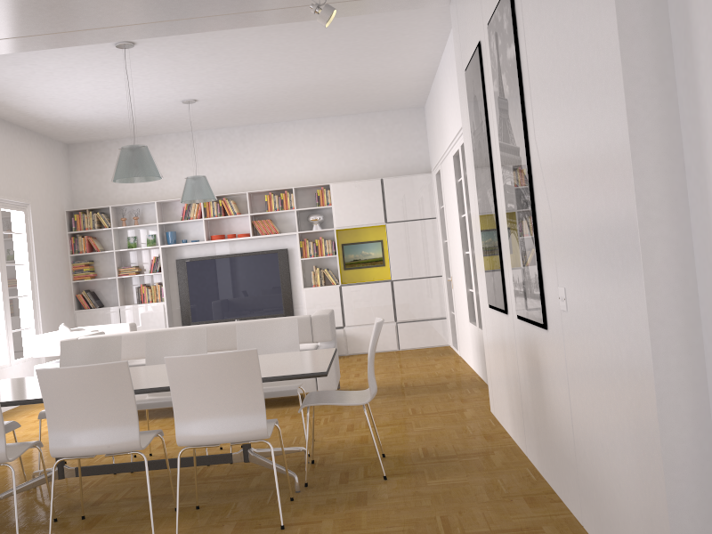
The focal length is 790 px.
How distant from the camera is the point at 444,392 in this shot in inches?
295

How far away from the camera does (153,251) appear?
38.2 feet

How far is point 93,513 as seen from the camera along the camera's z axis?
461cm

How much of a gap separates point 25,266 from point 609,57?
29.6 ft

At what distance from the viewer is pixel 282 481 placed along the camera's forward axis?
16.1 ft

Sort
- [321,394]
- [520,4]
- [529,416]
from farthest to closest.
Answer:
1. [321,394]
2. [529,416]
3. [520,4]

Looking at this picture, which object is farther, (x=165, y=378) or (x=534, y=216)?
(x=165, y=378)

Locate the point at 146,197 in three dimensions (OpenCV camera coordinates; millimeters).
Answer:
(-3134, -1045, 11732)

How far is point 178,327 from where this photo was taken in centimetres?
753

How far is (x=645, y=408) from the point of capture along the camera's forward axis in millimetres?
2602

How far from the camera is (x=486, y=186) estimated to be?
17.6ft

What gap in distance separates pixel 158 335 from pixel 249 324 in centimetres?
70

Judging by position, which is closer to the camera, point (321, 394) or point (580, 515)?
point (580, 515)

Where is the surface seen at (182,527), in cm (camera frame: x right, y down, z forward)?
(-92, 138, 419)

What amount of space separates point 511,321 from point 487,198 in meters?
0.89

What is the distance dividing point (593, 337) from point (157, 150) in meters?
9.64

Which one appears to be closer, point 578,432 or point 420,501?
point 578,432

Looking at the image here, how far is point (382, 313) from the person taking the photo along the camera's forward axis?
11286mm

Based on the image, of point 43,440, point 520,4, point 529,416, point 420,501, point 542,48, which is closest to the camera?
point 542,48

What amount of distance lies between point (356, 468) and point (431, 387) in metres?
2.92

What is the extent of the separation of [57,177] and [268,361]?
739 centimetres

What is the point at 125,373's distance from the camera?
3.99m

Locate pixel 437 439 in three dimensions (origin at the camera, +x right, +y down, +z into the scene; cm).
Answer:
(58, 122, 564)
